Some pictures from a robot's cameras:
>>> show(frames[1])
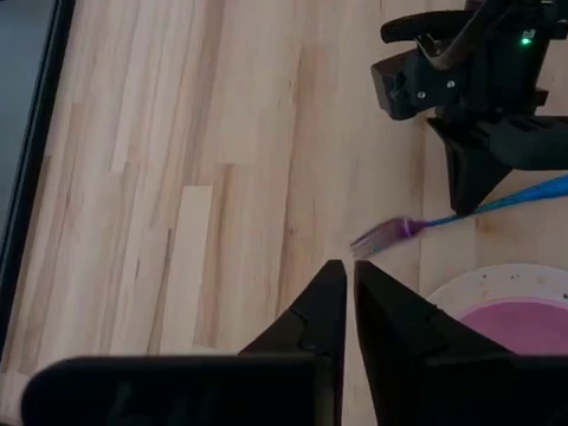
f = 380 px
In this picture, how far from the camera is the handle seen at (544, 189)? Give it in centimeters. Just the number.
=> 31.2
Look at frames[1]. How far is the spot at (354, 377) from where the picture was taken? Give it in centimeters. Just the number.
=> 34.7
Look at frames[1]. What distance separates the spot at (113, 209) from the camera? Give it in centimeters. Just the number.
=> 49.9
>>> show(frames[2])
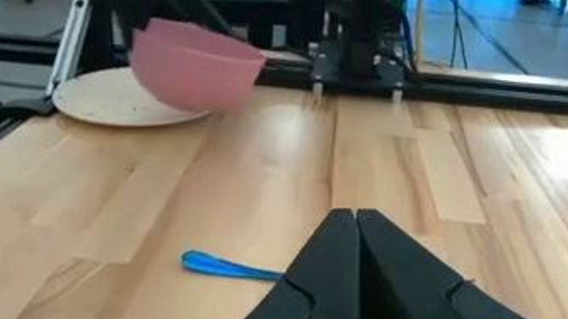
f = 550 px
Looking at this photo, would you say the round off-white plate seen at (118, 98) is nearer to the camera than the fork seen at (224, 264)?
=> no
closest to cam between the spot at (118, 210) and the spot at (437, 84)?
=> spot at (118, 210)
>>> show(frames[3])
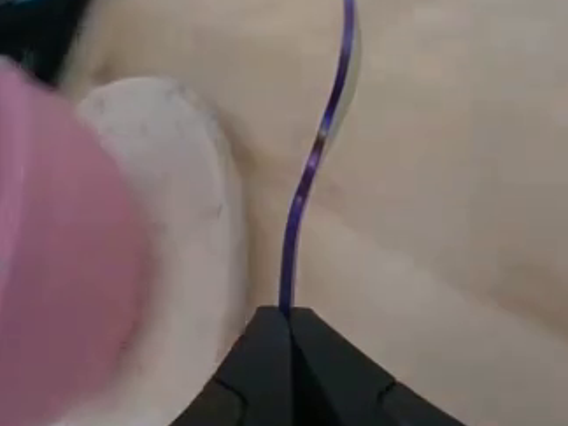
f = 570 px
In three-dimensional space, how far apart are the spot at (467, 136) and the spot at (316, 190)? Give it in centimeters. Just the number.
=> 4.9
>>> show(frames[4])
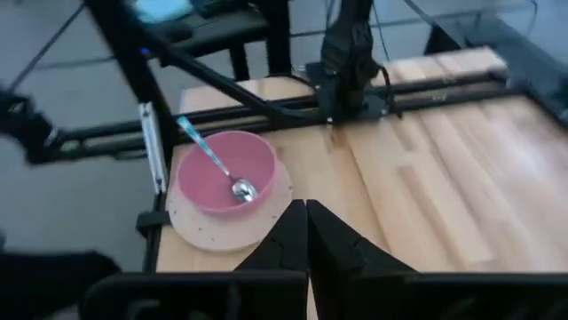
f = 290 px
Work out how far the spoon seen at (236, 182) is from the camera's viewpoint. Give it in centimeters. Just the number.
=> 47.3
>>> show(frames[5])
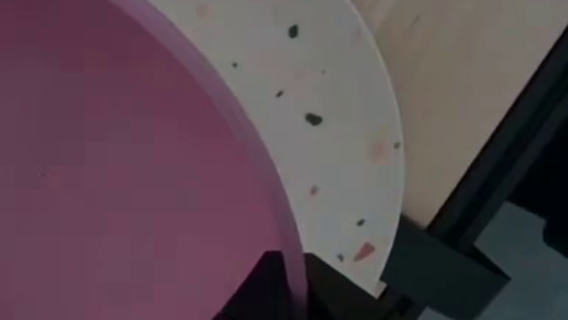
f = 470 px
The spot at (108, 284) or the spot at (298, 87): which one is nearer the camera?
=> spot at (108, 284)
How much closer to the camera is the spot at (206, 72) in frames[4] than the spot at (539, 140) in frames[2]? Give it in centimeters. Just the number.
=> 21.0
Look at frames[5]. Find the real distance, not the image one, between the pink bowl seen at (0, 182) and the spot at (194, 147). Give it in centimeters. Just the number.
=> 6.4
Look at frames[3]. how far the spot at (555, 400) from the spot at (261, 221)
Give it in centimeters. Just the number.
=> 10.2
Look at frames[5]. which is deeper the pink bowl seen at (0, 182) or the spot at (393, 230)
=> spot at (393, 230)
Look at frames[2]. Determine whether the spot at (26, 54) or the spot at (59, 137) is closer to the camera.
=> spot at (59, 137)
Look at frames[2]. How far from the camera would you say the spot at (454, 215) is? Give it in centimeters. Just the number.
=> 49.2
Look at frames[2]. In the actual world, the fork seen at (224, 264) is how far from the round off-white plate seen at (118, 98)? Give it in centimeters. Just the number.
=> 34.2
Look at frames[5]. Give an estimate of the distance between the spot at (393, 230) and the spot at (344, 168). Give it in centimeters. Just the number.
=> 3.4
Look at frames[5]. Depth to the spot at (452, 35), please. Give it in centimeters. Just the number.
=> 17.0
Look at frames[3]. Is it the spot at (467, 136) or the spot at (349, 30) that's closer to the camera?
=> spot at (467, 136)
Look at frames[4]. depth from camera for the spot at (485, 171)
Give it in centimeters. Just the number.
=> 47.1
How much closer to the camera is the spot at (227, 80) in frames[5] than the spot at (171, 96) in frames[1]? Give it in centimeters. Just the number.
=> 34.2
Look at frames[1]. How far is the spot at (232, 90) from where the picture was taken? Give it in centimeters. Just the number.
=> 46.3
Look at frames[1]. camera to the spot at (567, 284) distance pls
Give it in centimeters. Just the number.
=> 29.2
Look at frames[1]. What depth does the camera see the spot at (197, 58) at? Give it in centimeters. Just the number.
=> 49.5
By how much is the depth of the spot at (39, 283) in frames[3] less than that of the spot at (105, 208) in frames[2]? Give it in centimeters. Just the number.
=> 29.3
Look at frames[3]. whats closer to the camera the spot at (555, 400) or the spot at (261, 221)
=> spot at (555, 400)
